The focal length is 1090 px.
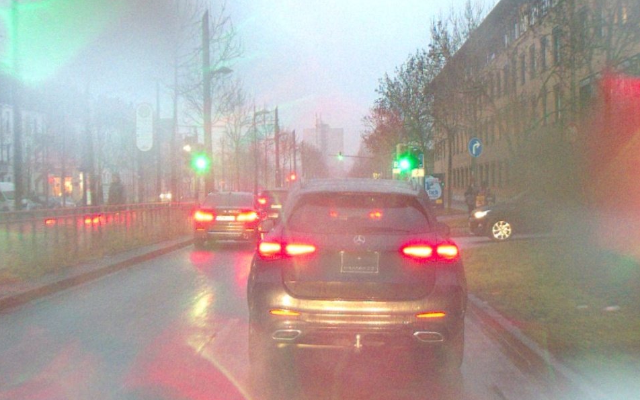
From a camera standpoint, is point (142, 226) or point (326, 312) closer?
point (326, 312)

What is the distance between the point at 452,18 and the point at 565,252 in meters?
14.4

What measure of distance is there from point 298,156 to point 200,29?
100 feet

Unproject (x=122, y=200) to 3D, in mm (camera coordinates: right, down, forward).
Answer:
(-5032, 20, 27894)

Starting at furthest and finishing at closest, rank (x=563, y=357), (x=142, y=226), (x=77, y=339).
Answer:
1. (x=142, y=226)
2. (x=77, y=339)
3. (x=563, y=357)

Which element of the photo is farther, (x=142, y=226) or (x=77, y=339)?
(x=142, y=226)

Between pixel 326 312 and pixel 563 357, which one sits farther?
pixel 563 357

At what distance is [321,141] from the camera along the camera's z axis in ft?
27.6

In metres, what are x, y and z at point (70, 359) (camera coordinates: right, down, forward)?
(-2.28, 1.39, 10.00)

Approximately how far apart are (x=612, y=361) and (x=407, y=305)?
1816mm

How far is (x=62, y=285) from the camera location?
16495 millimetres

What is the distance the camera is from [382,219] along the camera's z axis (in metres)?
8.42

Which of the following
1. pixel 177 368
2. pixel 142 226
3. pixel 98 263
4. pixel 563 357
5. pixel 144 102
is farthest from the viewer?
pixel 144 102

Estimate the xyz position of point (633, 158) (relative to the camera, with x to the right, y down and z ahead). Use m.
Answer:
(13.69, -1.70, 46.88)

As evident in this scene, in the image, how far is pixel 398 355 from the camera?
834 cm

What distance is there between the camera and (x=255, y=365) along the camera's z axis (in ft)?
27.3

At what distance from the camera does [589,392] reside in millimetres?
8000

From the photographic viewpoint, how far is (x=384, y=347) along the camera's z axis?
328 inches

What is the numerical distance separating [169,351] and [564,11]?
18.1 metres

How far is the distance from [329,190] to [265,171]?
1.74ft

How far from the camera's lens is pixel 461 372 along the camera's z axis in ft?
27.2

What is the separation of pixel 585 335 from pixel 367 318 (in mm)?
2861

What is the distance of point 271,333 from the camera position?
8344 millimetres
